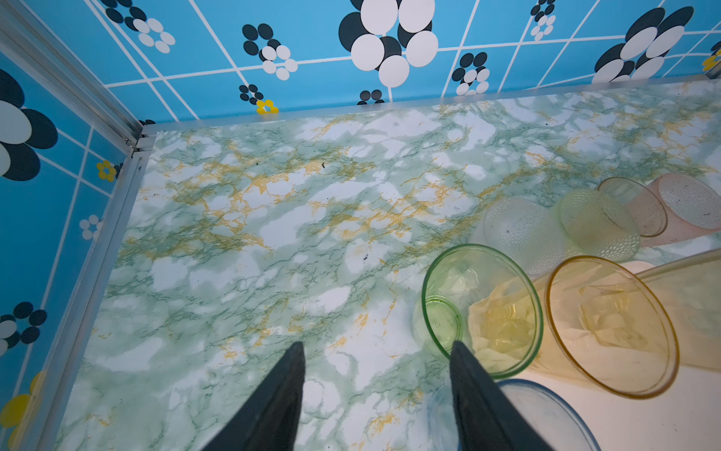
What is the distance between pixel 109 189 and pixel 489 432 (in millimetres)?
580

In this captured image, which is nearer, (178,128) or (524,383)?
(524,383)

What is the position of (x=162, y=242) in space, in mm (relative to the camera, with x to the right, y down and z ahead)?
(-278, 38, 333)

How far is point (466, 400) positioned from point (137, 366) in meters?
0.357

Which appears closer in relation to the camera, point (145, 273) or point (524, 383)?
point (524, 383)

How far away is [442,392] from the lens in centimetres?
27.1

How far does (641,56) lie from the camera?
1.687 ft

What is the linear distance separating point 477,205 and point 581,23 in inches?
14.58

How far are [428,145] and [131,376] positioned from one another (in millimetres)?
467

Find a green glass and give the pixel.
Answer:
(482, 309)

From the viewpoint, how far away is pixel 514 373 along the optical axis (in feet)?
0.521

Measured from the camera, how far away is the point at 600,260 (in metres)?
0.188

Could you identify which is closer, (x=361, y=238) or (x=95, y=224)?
(x=361, y=238)

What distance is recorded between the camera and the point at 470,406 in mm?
75

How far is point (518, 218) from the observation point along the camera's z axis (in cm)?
25.9

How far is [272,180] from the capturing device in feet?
1.253

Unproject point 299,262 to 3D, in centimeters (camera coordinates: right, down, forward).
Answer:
(-9.5, 6.1, 32.9)

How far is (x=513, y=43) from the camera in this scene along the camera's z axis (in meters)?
0.448
